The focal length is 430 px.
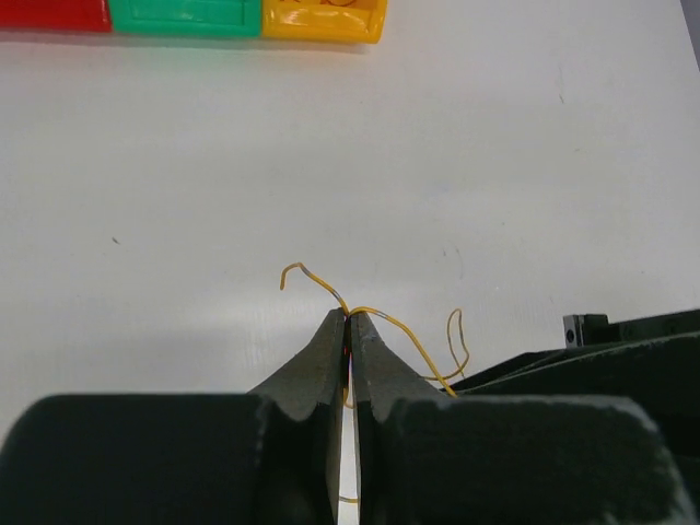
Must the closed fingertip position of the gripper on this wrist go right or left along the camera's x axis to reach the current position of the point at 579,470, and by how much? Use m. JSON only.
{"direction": "right", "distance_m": 0.017}

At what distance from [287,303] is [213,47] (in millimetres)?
250

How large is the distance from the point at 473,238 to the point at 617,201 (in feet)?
0.75

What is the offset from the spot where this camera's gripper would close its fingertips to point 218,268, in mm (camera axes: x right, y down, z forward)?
(-114, -18, 220)

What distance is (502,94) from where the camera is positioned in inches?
19.96

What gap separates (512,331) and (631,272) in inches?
7.83

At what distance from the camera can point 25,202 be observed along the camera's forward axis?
33.0 cm

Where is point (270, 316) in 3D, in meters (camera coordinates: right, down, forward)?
(-0.072, 0.041, 0.377)

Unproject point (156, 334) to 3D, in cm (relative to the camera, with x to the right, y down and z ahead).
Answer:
(-15.8, 5.2, 34.5)

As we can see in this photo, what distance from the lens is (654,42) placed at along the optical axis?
0.62 m

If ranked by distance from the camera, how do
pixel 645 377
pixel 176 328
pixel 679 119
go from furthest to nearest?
pixel 679 119 > pixel 176 328 > pixel 645 377

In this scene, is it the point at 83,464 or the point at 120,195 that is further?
the point at 120,195

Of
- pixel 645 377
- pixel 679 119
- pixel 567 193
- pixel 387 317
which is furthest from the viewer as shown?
pixel 679 119

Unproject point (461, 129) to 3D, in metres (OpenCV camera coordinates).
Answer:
(0.121, -0.156, 0.478)

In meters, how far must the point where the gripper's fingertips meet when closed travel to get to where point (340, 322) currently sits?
0.02

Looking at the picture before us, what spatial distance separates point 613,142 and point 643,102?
99 millimetres

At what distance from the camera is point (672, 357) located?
118 millimetres

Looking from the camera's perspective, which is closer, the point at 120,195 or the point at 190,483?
the point at 190,483

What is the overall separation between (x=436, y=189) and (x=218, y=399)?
44.3 cm

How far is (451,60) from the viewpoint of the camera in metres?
0.49

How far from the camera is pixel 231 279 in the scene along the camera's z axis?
0.37m

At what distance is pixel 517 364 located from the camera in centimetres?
20.3

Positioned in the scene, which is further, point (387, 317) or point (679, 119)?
point (679, 119)

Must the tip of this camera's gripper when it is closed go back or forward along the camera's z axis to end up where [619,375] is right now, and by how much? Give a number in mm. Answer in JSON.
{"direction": "back", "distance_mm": 20}

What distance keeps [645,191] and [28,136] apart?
0.68m

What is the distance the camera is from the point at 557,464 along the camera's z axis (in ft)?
0.10

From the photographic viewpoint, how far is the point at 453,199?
459mm
